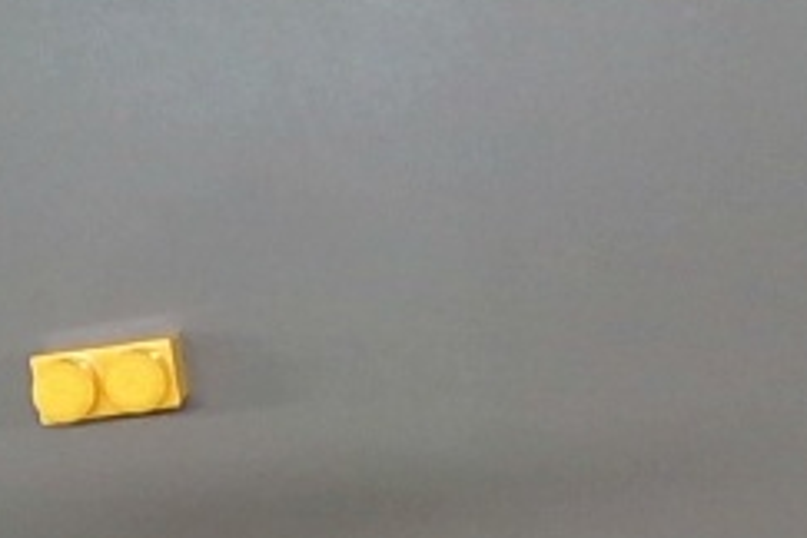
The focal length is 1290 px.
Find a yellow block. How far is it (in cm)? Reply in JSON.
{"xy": [131, 376], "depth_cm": 56.1}
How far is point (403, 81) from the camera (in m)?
0.593
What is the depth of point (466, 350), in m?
0.614
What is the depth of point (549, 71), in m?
0.596
